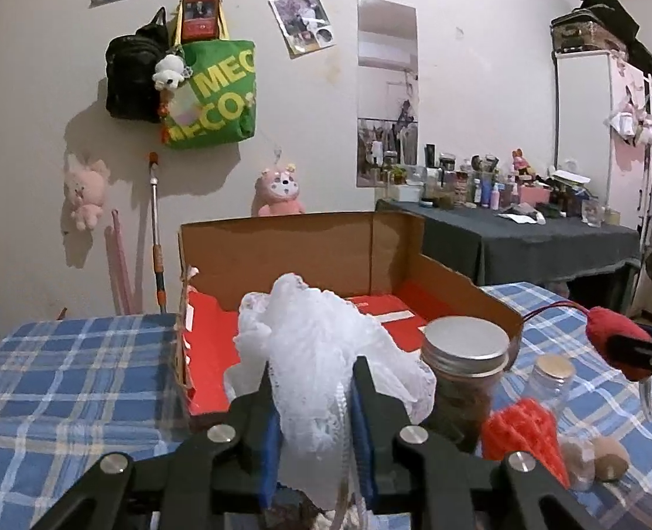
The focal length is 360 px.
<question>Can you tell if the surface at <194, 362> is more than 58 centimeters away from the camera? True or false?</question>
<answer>False</answer>
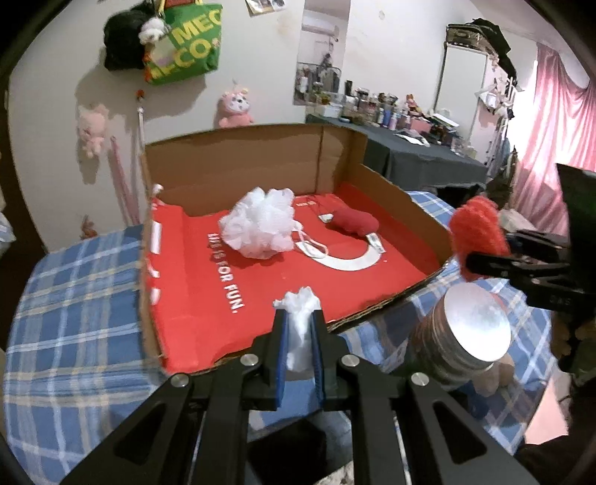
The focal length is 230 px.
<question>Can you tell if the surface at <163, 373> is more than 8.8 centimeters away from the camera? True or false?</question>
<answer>True</answer>
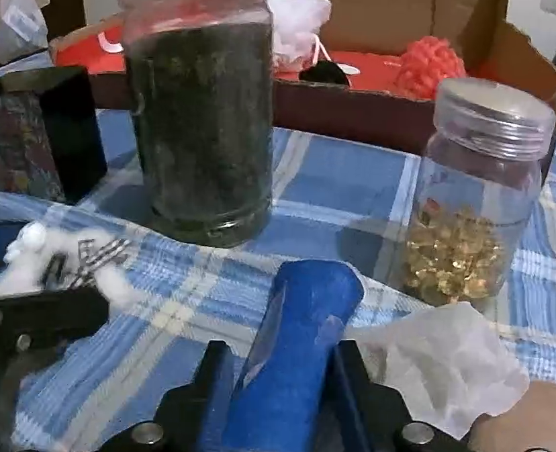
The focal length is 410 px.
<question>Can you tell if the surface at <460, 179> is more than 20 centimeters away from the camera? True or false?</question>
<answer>False</answer>
